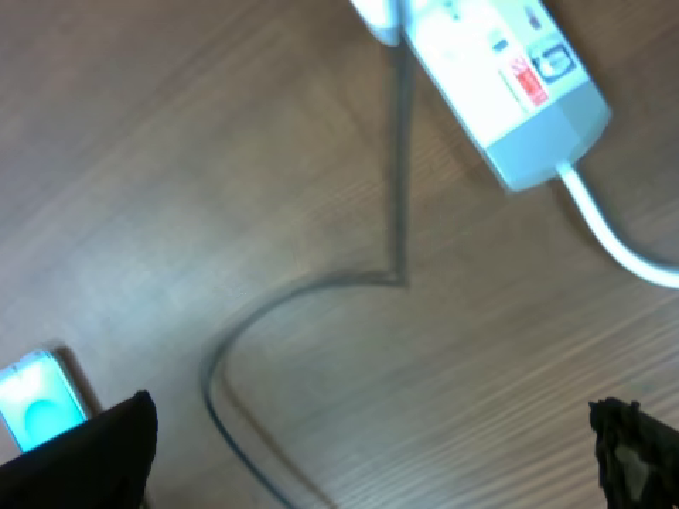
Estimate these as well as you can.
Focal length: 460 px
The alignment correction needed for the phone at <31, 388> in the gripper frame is 25.1 centimeters to the left and 15.4 centimeters down.
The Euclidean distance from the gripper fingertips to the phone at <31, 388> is 34.7 centimeters.
